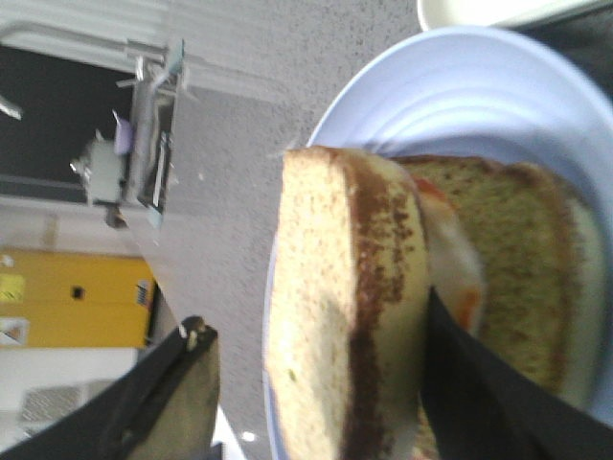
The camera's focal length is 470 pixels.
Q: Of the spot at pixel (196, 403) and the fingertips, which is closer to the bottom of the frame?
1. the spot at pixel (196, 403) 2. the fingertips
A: 1
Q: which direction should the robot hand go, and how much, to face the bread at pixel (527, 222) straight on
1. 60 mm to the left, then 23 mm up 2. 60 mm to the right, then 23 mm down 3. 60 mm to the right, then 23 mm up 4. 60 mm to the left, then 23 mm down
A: 3
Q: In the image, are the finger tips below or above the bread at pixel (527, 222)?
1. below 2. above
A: 1
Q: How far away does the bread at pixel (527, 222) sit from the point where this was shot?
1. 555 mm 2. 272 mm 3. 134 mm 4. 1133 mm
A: 3
